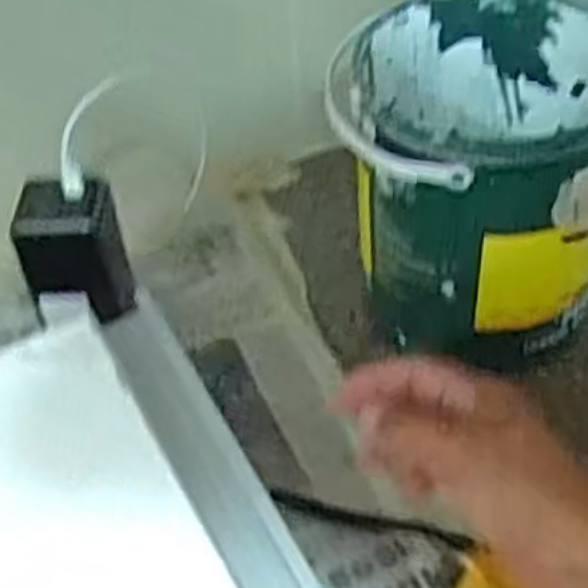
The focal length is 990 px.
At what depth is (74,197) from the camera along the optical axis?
1.939ft

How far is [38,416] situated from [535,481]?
0.25m

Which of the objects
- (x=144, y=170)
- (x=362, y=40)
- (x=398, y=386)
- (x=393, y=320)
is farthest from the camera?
(x=144, y=170)

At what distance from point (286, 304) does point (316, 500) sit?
0.16m

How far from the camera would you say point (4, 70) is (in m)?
1.05

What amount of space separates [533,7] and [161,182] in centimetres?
32.2

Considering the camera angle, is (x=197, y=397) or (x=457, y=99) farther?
(x=457, y=99)

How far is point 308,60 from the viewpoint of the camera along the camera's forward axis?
3.055ft

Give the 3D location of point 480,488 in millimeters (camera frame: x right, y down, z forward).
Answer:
(84, 87, 453)

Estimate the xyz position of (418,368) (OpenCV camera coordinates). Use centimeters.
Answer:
(6.3, 3.7, 50.3)

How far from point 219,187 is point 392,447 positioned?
38.0 cm

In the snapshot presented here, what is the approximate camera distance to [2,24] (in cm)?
100.8

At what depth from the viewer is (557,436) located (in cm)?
45.7

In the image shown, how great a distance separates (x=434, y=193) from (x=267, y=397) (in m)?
0.17

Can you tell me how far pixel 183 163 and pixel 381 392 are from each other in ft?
1.15

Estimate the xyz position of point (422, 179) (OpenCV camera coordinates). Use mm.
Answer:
(73, -64, 558)

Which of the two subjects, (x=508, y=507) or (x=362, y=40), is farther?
(x=362, y=40)

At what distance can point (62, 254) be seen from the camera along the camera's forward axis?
593 mm

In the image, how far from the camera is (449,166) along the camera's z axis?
21.52 inches

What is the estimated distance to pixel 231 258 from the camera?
2.433 ft

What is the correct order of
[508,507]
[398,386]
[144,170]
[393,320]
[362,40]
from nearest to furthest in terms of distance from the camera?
[508,507] < [398,386] < [362,40] < [393,320] < [144,170]

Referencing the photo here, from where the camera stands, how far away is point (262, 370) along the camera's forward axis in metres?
0.67
